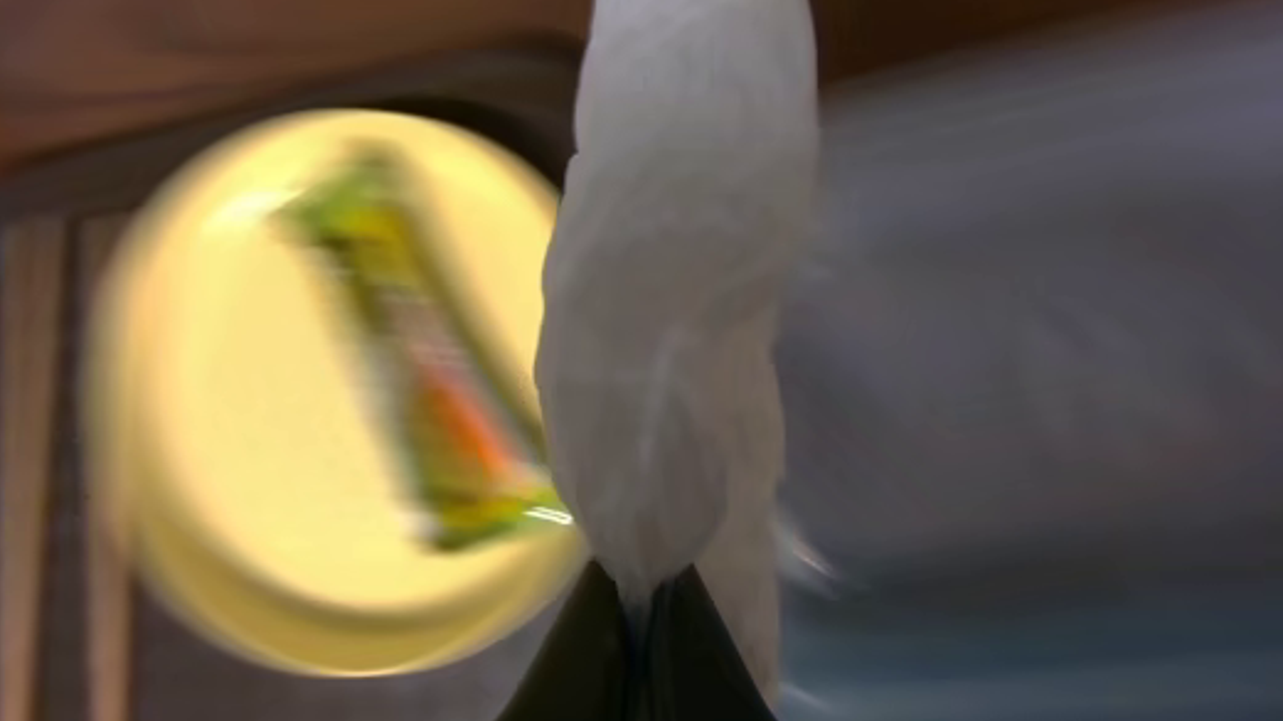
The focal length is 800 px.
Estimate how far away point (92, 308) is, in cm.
30.3
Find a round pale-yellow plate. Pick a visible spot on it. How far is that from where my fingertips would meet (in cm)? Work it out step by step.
Where the fingertips would meet: pixel (626, 625), depth ≈ 9.5 cm
Round pale-yellow plate: pixel (249, 483), depth ≈ 28.4 cm
Forward = object depth - fingertip depth = 28.4 - 9.5 = 18.9 cm
Right of the fingertips ≈ -13.5 cm
Down from the fingertips ≈ 1.9 cm
Distance = √(forward² + right² + down²) = √(18.9² + (-13.5)² + 1.9²) = 23.3 cm
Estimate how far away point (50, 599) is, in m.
0.30
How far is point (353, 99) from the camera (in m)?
0.29
